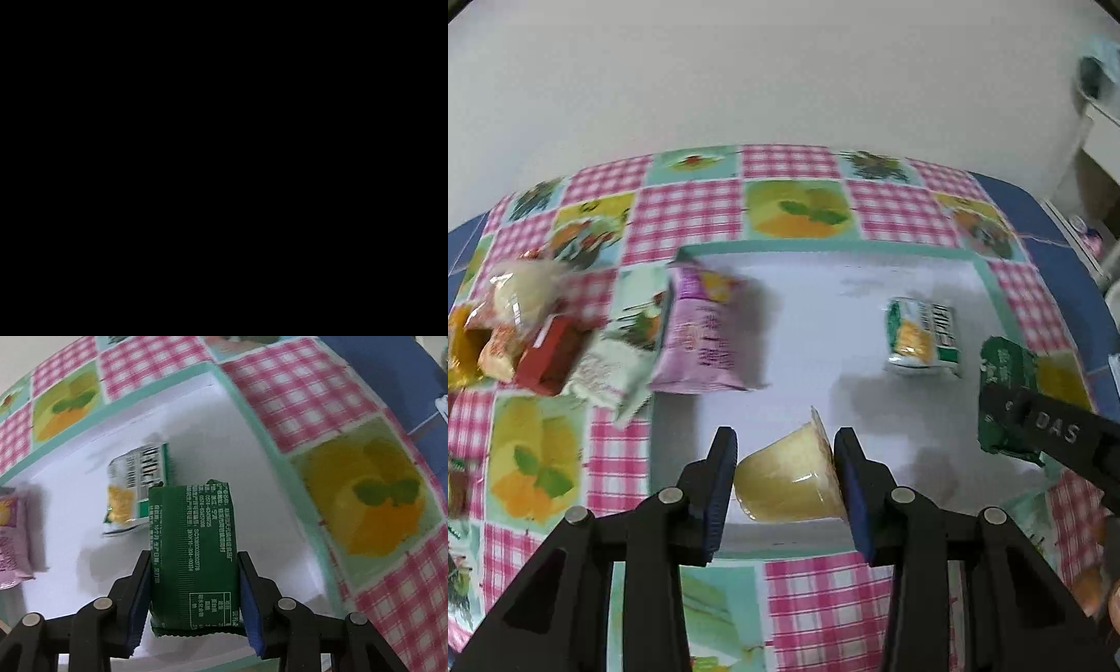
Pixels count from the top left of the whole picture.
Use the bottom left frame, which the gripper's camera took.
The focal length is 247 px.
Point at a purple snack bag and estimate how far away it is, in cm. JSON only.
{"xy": [5, 542], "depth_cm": 18.3}
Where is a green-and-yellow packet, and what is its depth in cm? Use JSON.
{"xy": [139, 486], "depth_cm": 17.2}
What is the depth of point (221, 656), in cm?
14.4
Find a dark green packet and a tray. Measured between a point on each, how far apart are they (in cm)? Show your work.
Dark green packet: at (195, 555), depth ≈ 10.4 cm
Tray: at (267, 531), depth ≈ 16.6 cm
Difference across the image ≈ 5.2 cm
Depth difference = 16.6 - 10.4 = 6.2 cm
Straight-line distance = √(difference across the image² + depth difference²) = √(5.2² + 6.2²) = 8.1 cm
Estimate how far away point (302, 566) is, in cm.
15.0
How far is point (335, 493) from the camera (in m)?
0.17
